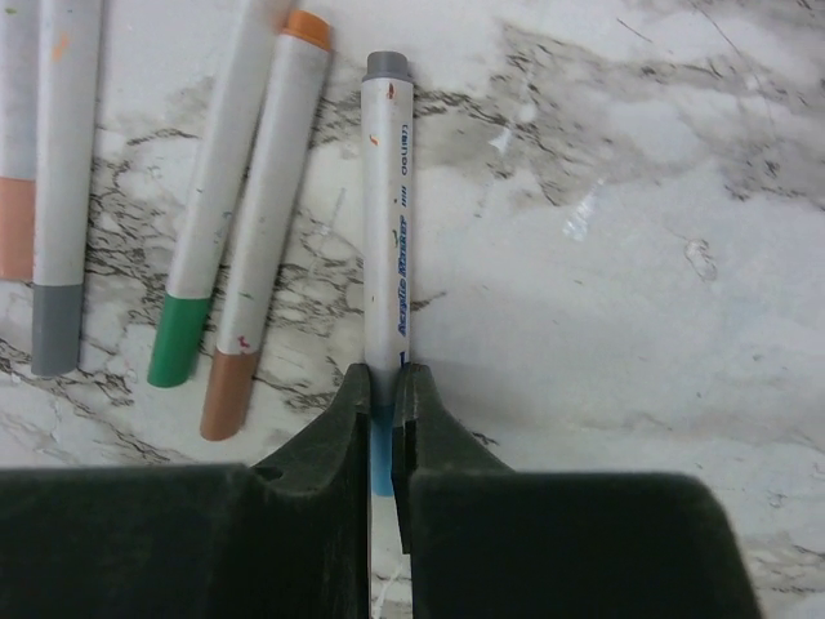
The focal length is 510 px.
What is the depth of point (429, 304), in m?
0.146
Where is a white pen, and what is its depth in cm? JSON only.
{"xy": [388, 84], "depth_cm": 12.3}
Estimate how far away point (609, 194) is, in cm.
13.3
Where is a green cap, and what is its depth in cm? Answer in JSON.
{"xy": [175, 341], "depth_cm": 14.9}
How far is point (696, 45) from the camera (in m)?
0.122
